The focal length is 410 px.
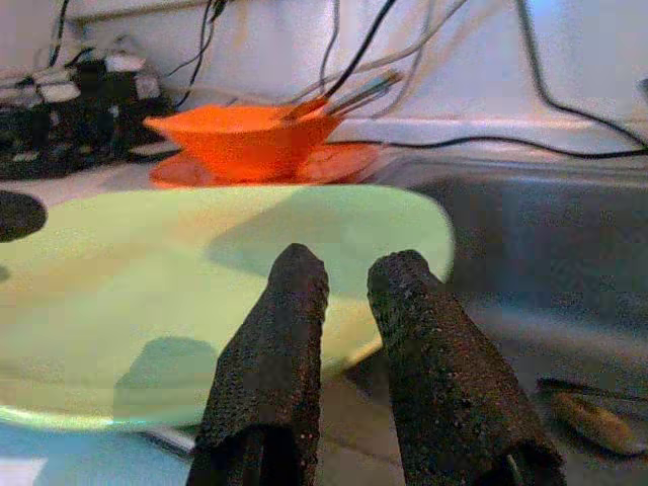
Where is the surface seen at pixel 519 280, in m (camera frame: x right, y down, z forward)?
(0.205, 0.045, 0.427)

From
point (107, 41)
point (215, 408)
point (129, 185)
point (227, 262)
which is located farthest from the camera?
point (107, 41)

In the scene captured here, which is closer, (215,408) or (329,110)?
(215,408)

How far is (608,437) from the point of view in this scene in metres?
0.32

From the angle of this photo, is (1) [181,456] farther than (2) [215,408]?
Yes

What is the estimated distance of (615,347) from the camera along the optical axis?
0.40 meters

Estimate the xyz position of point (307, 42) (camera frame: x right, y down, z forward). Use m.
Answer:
(-0.024, -0.262, 0.541)

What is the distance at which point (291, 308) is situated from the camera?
7.5cm

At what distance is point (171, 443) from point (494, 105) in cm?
48.5

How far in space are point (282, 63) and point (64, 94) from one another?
328 millimetres

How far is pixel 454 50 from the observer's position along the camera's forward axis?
46.9cm

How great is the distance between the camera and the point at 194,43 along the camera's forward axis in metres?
0.63

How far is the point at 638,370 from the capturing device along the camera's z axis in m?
0.38

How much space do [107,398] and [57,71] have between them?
2.166 ft

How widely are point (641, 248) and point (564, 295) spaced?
0.260 ft

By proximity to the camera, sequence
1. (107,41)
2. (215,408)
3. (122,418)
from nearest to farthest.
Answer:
(215,408)
(122,418)
(107,41)

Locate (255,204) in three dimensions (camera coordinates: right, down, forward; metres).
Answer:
(-0.048, -0.023, 0.279)

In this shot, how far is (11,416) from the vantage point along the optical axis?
0.346ft

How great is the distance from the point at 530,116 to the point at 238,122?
0.34 m

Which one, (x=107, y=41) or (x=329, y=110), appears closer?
(x=329, y=110)

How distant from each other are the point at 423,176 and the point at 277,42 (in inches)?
11.99

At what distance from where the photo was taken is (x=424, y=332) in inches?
2.80

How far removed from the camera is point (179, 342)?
0.493ft
